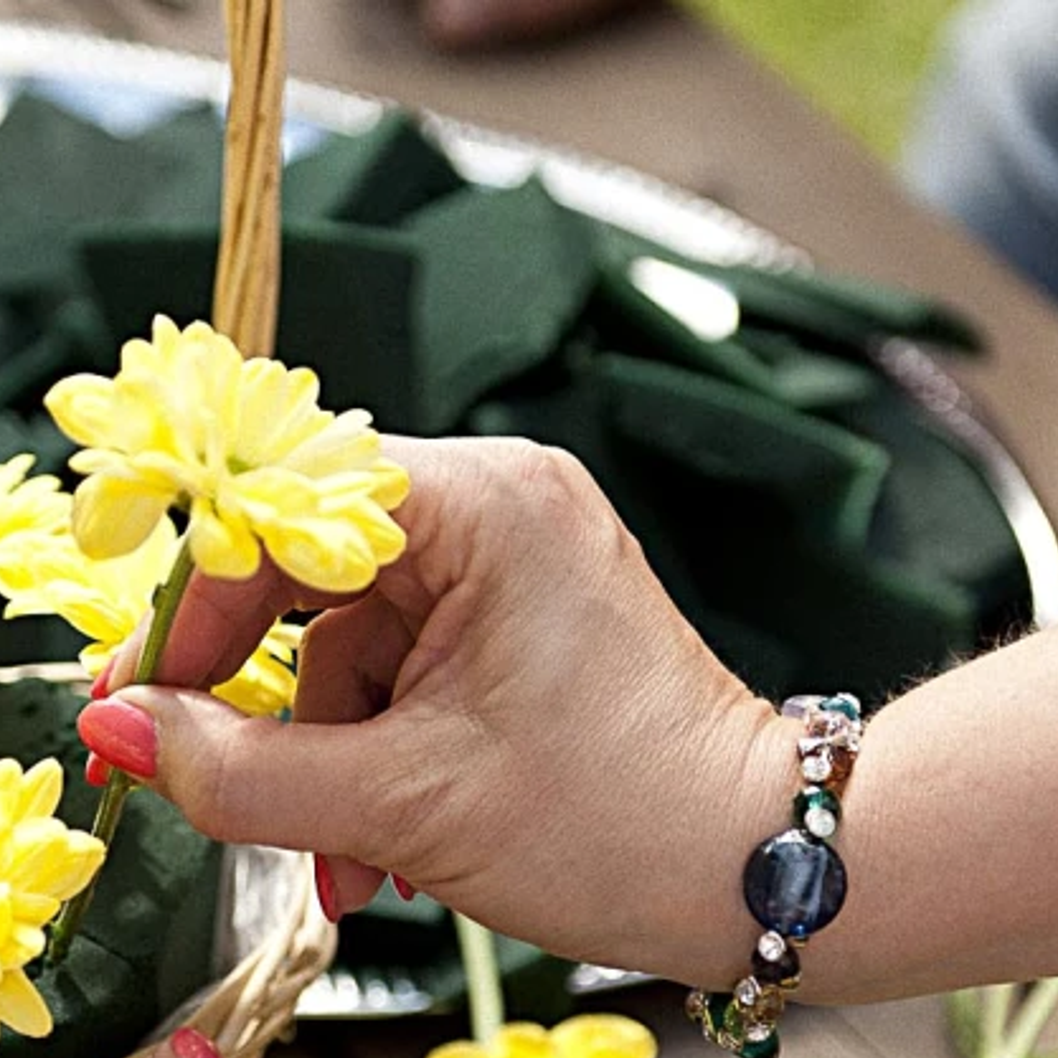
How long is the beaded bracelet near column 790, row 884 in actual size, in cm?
6.7 cm
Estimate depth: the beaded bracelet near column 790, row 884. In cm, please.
68.6 cm
